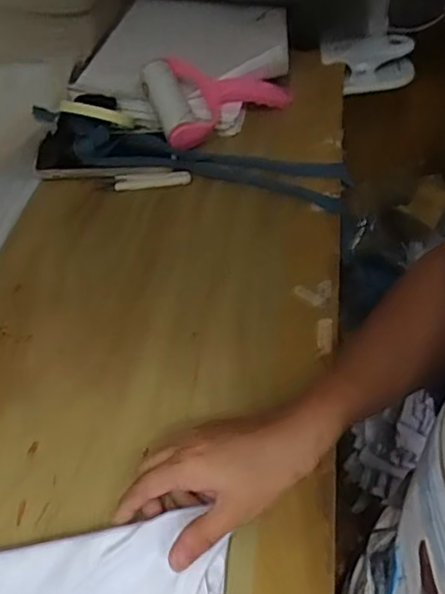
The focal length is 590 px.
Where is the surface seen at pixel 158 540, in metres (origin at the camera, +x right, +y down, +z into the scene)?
(-0.040, 0.151, 0.367)

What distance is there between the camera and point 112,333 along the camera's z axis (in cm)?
52.4

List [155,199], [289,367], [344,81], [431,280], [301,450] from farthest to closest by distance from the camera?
1. [344,81]
2. [155,199]
3. [289,367]
4. [431,280]
5. [301,450]

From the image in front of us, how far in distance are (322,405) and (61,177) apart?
1.368ft

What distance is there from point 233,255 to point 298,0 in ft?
1.51

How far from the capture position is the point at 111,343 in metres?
0.52

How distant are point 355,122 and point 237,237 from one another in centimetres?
47.6

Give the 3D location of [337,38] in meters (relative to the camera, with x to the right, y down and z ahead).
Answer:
(0.168, -0.378, 0.869)

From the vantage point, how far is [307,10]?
2.768 feet

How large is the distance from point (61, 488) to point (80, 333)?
14.7 centimetres

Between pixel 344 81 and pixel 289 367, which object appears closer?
pixel 289 367

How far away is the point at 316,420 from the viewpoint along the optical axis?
1.193 feet

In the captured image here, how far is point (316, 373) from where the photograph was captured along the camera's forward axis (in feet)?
1.60

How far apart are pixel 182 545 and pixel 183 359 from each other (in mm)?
184

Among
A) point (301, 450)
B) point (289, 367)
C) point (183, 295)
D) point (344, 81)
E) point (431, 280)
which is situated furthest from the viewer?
point (344, 81)

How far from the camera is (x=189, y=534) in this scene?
34.6 cm

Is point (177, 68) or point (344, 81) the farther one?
point (344, 81)

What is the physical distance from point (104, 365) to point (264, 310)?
0.497 feet

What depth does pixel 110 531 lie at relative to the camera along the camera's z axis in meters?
0.37

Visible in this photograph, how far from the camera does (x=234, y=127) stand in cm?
70.9

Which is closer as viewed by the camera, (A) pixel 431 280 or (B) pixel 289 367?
(A) pixel 431 280

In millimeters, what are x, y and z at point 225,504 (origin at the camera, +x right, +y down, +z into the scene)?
(2, 120, 344)

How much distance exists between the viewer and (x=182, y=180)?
2.133 feet
